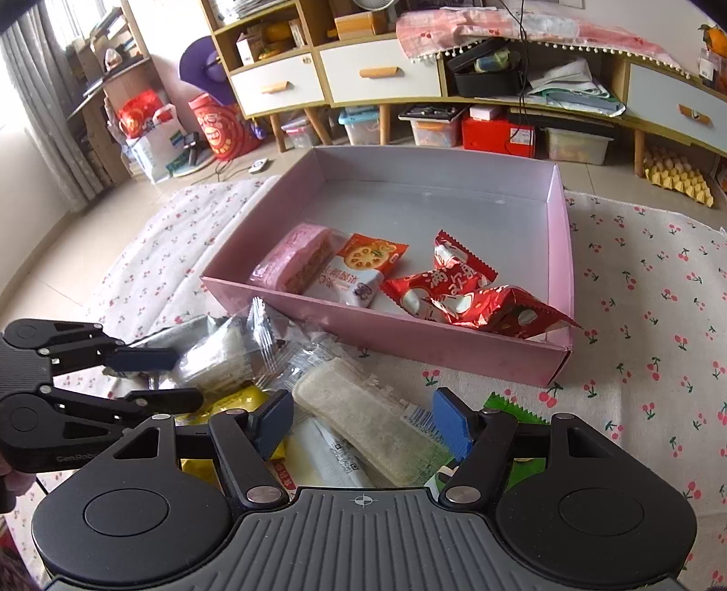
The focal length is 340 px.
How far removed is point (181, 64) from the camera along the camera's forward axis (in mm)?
915

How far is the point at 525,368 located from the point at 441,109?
0.984 m

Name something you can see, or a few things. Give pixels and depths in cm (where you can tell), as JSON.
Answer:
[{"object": "orange-and-white biscuit packet", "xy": [359, 268], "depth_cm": 24.8}, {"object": "pink wafer pack", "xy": [291, 262], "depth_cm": 24.2}, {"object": "clear-wrapped white bar", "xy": [218, 359]}, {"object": "clear-wrapped pale rice bar", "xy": [364, 416]}]

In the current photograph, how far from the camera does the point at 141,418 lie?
15.3 cm

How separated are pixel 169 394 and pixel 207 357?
36mm

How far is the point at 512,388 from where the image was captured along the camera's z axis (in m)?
0.188

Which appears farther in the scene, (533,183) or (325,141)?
(325,141)

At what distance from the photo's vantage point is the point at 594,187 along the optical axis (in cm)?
75.8

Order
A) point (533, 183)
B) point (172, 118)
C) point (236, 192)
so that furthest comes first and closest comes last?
point (172, 118) > point (236, 192) > point (533, 183)

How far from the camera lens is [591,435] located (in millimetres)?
71

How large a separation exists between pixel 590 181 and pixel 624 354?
2.859ft

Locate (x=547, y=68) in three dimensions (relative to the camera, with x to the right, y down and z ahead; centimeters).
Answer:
(52.9, -71.1, 68.3)

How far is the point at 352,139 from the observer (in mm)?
1104

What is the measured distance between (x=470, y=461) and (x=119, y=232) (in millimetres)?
1769

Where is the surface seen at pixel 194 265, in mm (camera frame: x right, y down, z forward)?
(-184, -52, 331)

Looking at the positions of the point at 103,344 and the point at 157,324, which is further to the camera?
the point at 157,324

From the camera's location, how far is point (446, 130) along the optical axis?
0.940 meters

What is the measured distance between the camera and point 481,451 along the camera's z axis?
71 mm
